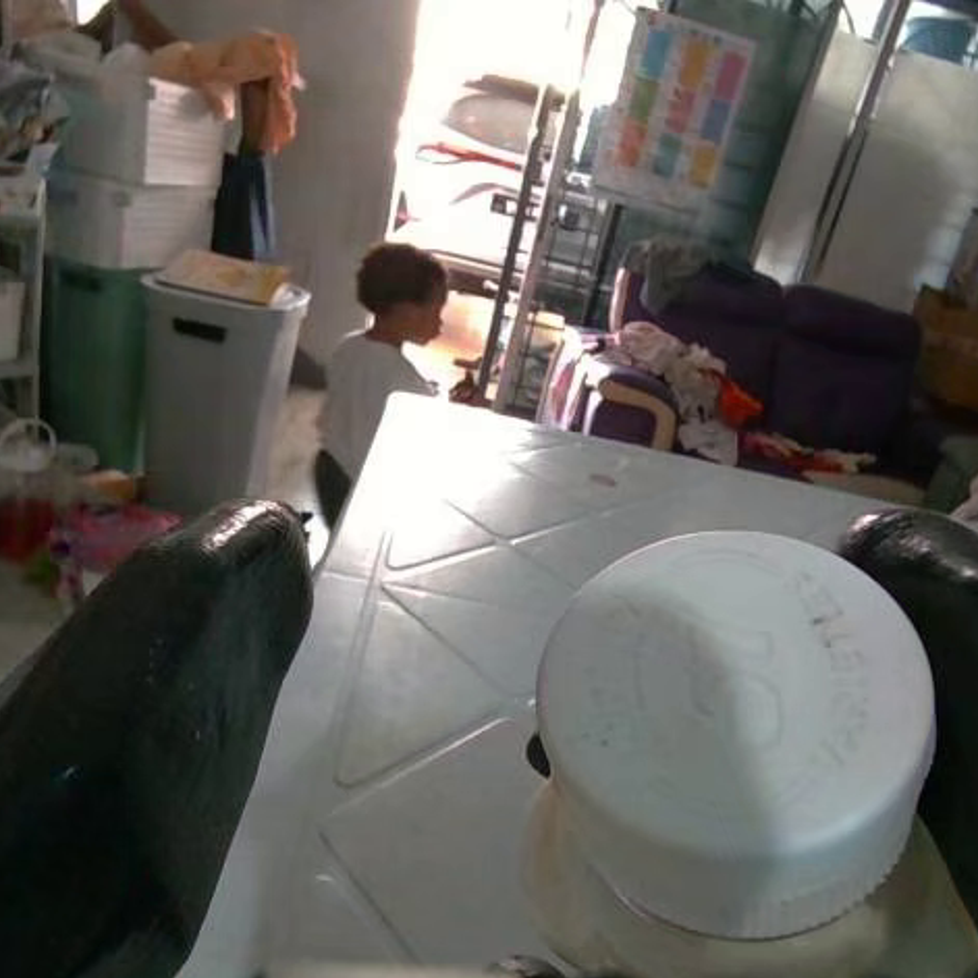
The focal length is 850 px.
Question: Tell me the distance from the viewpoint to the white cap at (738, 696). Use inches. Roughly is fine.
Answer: 3

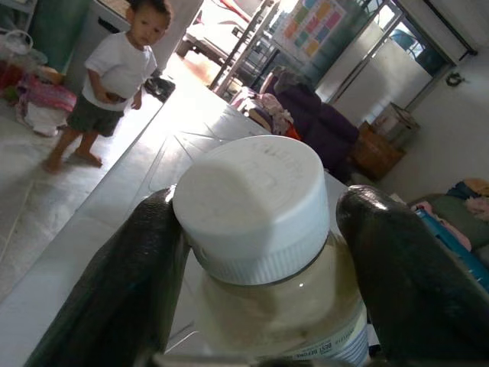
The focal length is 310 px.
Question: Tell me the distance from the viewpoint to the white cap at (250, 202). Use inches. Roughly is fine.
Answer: 3

